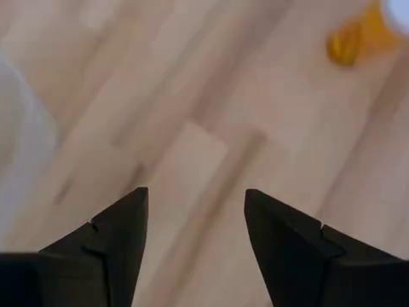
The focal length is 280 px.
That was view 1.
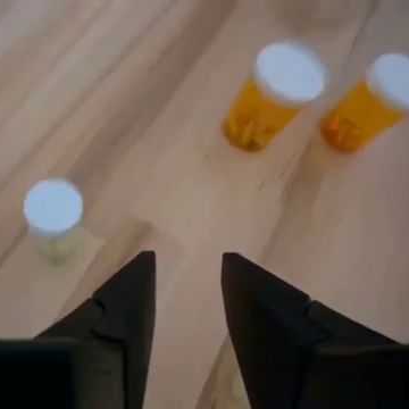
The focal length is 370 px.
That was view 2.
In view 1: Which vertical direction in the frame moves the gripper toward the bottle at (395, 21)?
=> up
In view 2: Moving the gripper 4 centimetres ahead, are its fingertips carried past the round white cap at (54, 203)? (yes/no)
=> no
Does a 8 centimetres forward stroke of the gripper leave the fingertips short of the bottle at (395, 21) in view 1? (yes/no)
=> yes
